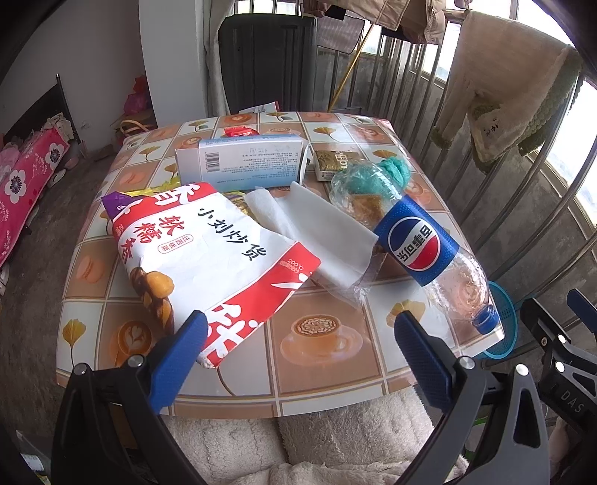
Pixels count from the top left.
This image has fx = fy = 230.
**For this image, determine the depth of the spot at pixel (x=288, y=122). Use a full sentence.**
The distance between the lens and the spot at pixel (x=288, y=122) is 18.5 inches.

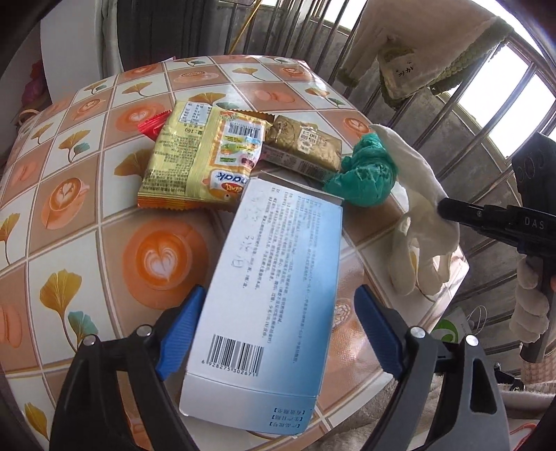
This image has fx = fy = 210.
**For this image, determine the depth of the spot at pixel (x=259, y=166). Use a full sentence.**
The distance between the lens and the spot at pixel (x=259, y=166) is 7.9 inches.

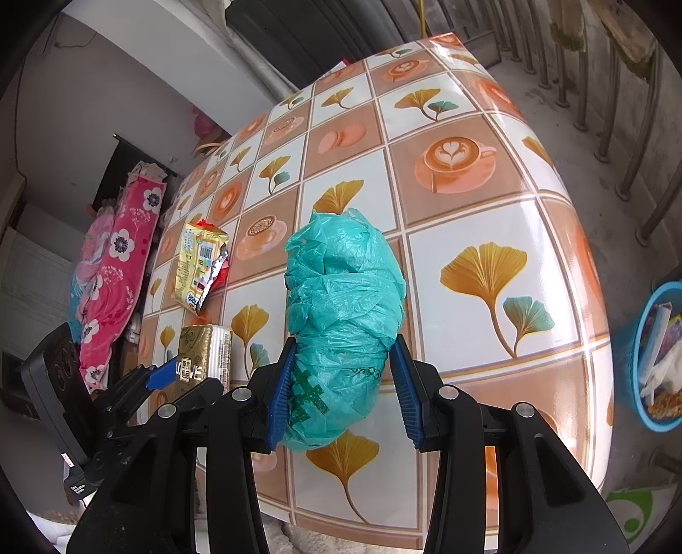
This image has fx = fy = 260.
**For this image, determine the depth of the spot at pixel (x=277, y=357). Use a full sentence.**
The distance between the lens and the spot at pixel (x=277, y=357) is 7.2 inches.

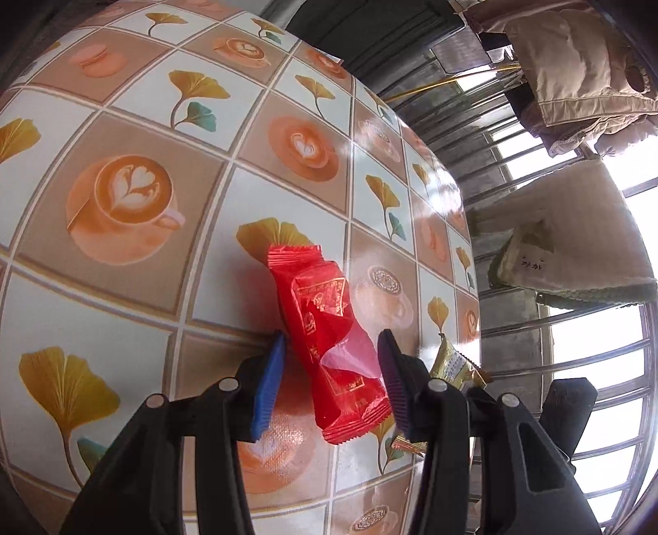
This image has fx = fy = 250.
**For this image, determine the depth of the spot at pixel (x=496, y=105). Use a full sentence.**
The distance between the lens and the spot at pixel (x=496, y=105) is 39.6 inches.

